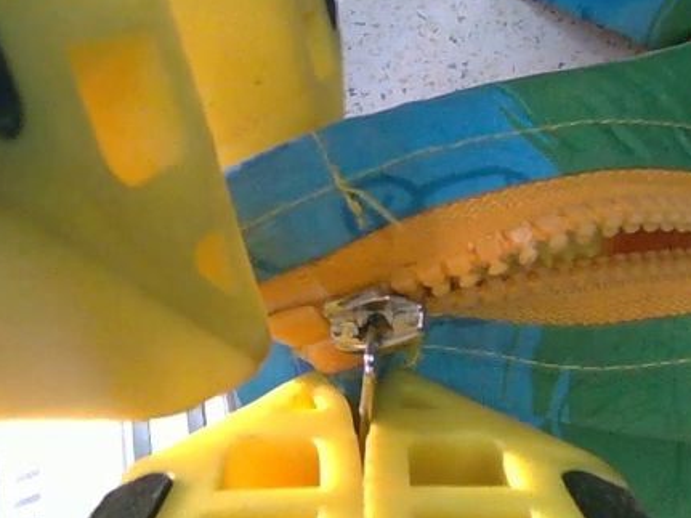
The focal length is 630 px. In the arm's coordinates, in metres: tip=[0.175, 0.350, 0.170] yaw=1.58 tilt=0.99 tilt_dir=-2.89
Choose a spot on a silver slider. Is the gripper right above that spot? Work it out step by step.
Silver slider: at (377, 323)
Going straight down, the gripper lands at: (364, 404)
Offset right in the picture: about 0.009 m
Offset up in the picture: about 0.006 m
Picture right, in the arm's axes = (cos(yaw), sin(yaw)) = (cos(1.58), sin(1.58)) = (-0.009, 1.000)
Picture up, in the arm's axes = (-sin(yaw), cos(yaw)) = (-1.000, -0.009)
Move = offset right * picture right + offset up * picture up = 0.009 * (-0.009, 1.000) + 0.006 * (-1.000, -0.009) = (-0.006, 0.009) m
Target = tip + move = (0.175, 0.350) + (-0.006, 0.009) = (0.169, 0.359) m
Length of the move = sqrt((-0.006)^2 + 0.009^2) = 0.011 m
Lined up (within 0.02 m)? 0.011 < 0.02, so yes
